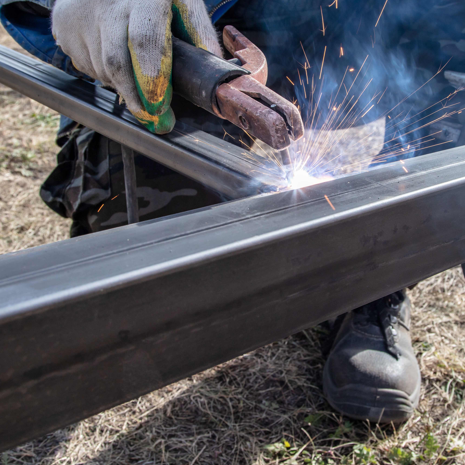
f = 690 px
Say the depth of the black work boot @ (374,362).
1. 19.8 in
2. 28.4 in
2
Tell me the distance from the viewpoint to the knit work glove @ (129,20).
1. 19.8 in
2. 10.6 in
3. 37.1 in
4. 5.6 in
1
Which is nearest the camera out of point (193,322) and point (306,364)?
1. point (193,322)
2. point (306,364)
1
